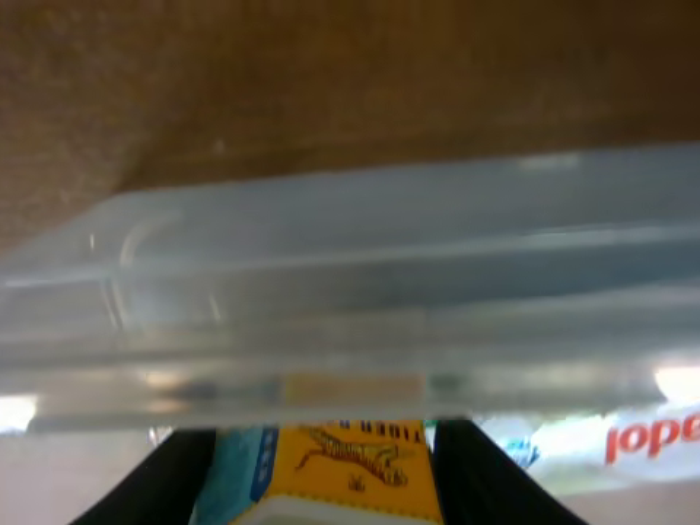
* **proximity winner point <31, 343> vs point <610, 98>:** point <610, 98>
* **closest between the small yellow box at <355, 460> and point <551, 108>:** the small yellow box at <355, 460>
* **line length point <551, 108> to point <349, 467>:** 10.4 cm
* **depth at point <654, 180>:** 13.1 cm
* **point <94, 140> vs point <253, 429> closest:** point <253, 429>
